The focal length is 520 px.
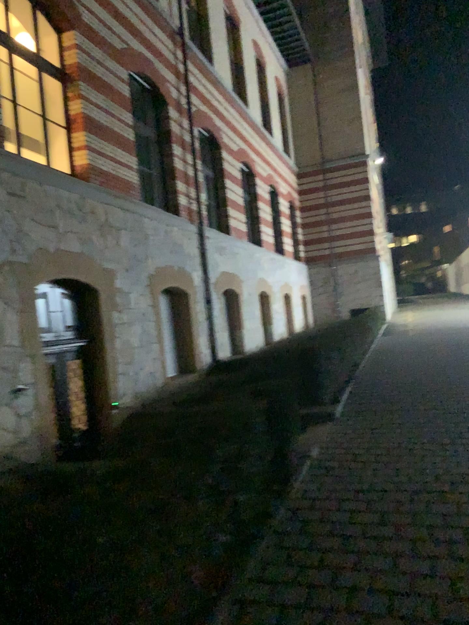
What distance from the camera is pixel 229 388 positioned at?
14.7 feet

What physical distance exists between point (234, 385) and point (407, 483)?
1.61 m

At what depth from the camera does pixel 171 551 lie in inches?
99.7

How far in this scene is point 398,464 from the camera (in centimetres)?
449

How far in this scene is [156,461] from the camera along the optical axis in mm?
2588

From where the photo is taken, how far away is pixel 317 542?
3188 millimetres

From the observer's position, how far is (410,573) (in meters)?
2.76

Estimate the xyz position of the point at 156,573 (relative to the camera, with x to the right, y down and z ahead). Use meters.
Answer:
(-0.34, 1.20, 2.33)

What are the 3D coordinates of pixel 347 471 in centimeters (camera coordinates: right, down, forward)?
(97, 142, 446)

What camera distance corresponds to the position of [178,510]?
261cm

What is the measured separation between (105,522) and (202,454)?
0.91m

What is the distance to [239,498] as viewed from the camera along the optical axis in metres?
3.17

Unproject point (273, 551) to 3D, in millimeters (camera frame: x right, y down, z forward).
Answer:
(240, 1471, 3111)

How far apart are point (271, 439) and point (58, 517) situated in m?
2.86

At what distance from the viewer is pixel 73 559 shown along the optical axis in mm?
1813
